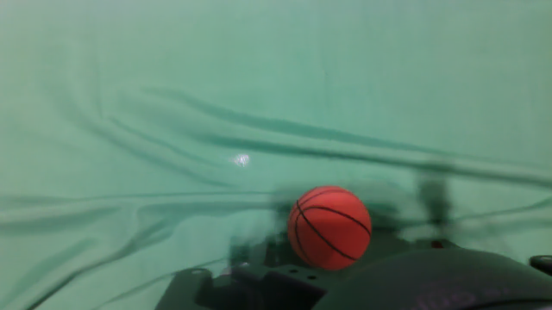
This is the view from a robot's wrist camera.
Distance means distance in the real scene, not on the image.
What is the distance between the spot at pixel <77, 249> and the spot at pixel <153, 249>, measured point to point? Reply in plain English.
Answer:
roughly 5.5 cm
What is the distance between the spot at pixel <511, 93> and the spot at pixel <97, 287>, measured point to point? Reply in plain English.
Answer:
roughly 36.9 cm
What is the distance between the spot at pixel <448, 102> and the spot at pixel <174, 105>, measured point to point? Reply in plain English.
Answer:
roughly 22.5 cm
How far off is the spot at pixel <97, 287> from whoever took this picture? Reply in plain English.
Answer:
The depth is 29.8 cm.
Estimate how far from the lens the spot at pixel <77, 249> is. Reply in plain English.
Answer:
Close to 29.3 cm.
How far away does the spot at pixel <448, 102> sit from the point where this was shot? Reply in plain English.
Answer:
Its depth is about 32.6 cm.
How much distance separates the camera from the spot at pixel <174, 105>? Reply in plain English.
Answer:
Maybe 31.1 cm.
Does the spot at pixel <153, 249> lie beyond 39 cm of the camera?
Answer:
no
